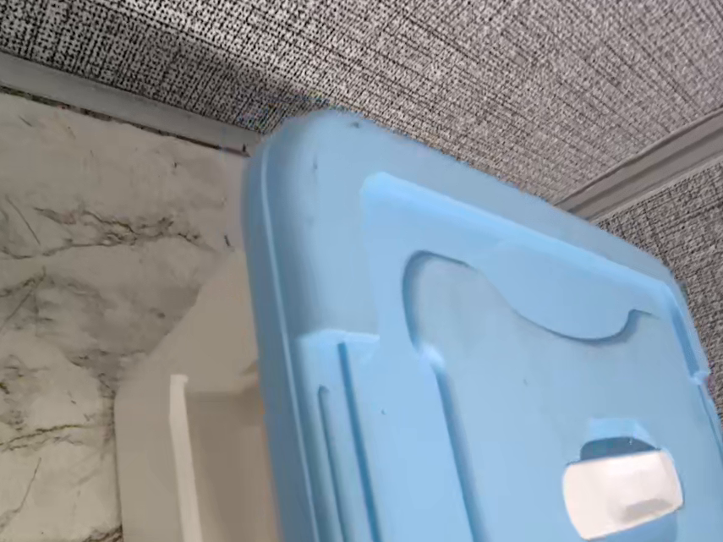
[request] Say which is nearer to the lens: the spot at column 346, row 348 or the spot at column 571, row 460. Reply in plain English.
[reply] The nearer one is the spot at column 346, row 348.
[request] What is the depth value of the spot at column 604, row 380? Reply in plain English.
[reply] Approximately 256 mm.
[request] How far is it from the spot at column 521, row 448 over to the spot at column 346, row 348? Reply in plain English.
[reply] 81 mm or so.
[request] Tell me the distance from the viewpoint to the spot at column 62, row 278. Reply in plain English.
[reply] 279 mm.
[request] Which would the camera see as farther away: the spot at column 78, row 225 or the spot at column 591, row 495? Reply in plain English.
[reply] Probably the spot at column 78, row 225.
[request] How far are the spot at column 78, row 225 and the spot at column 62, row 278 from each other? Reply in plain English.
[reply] Looks like 33 mm.
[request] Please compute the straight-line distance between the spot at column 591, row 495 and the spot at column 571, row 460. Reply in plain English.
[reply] 15 mm
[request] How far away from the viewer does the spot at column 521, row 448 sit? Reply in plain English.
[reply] Approximately 190 mm.
